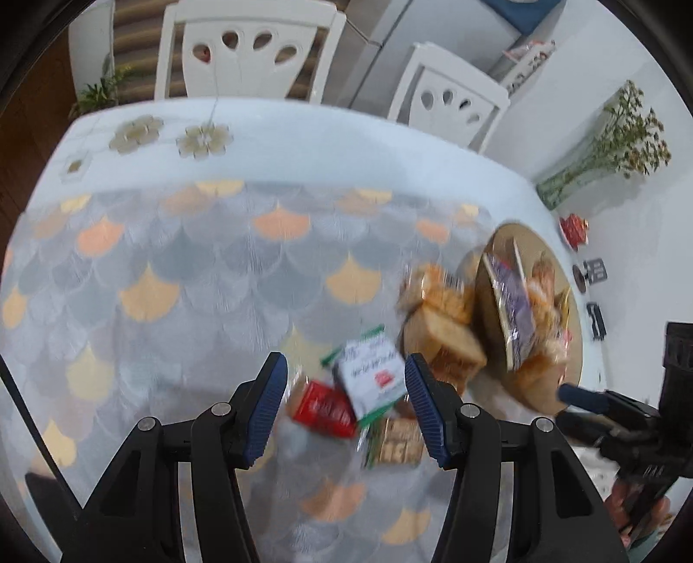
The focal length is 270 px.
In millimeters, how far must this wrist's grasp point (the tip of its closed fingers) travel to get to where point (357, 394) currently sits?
79

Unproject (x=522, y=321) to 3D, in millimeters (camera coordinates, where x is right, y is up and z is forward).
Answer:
(164, -29, 203)

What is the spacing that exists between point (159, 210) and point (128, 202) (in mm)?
45

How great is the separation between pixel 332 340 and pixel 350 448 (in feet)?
0.322

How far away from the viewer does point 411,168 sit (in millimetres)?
385

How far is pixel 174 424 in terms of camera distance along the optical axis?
6.8cm

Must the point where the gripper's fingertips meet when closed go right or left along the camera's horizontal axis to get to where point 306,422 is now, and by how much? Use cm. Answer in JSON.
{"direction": "left", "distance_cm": 2.9}

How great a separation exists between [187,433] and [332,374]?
0.161m

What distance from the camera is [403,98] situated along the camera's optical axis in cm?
47.4

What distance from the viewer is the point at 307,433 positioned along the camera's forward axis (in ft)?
0.636

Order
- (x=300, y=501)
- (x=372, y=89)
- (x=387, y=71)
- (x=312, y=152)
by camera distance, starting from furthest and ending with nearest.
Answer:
(x=372, y=89)
(x=387, y=71)
(x=312, y=152)
(x=300, y=501)

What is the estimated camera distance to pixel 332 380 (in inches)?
8.58

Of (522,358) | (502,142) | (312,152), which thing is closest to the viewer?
(522,358)

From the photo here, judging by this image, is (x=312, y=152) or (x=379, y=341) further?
(x=312, y=152)

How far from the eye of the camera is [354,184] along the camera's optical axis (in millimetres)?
323

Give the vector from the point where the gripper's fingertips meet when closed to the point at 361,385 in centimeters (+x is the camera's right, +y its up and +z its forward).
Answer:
(1.5, -3.9, 6.8)

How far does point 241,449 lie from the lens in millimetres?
63

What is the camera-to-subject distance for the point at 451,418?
73 mm

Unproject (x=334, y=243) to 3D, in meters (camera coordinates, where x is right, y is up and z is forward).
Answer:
(-0.009, 0.047, 0.267)

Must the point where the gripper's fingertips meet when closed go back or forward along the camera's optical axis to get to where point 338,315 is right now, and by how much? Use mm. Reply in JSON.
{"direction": "forward", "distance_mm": 111}

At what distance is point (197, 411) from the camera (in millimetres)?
168

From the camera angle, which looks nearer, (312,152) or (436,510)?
(436,510)

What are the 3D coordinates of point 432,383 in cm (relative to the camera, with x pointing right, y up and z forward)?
(3.3, -3.5, 9.1)

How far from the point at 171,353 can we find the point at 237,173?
0.674ft

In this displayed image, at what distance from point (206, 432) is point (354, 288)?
206mm

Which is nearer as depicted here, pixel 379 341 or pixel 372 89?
pixel 379 341

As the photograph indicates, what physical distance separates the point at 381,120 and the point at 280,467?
52.9 centimetres
